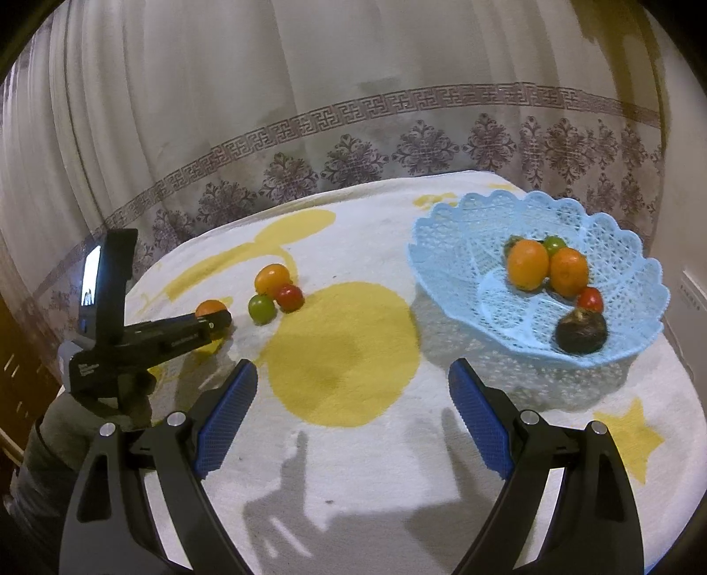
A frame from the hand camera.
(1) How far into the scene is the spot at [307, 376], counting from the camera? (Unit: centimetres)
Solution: ~20.6 cm
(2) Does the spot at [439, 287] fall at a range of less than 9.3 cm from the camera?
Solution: no
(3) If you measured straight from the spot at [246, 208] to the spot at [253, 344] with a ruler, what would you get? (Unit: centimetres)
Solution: ~44.5 cm
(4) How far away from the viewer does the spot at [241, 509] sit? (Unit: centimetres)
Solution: ~12.6 cm
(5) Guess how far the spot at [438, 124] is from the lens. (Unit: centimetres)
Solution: ~46.9 cm
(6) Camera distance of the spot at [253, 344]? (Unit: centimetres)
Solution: ~25.3 cm
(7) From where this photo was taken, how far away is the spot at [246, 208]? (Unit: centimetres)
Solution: ~59.2 cm
